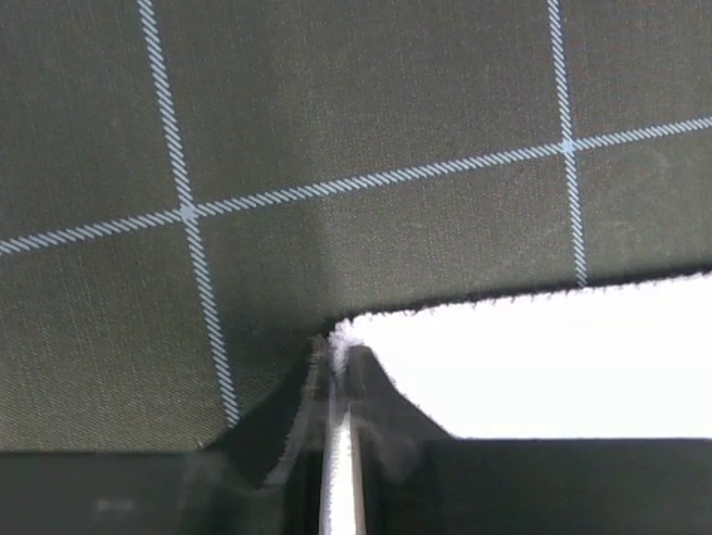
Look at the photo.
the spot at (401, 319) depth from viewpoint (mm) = 158
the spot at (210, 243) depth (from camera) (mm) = 144
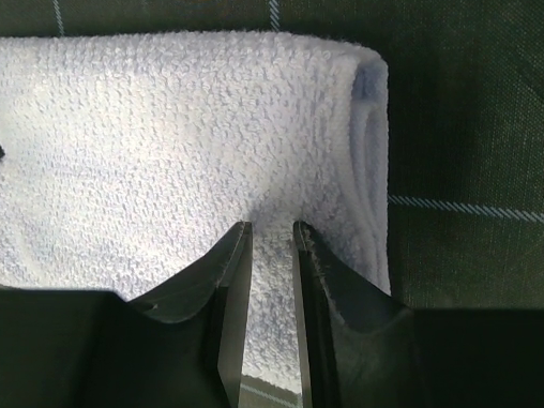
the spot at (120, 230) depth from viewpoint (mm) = 188
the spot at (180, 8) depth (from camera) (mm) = 151
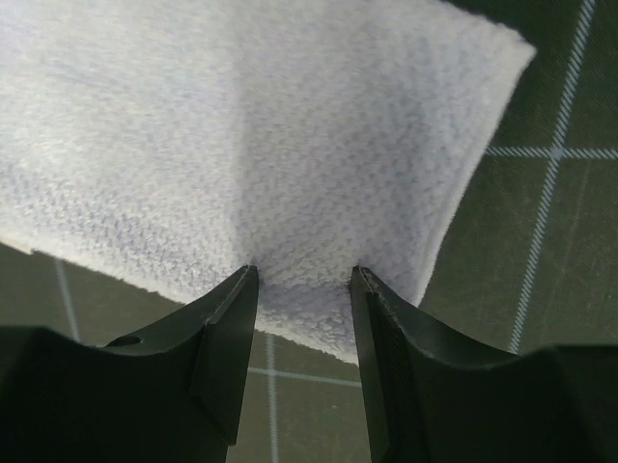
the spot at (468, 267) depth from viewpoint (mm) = 146
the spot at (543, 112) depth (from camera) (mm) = 124
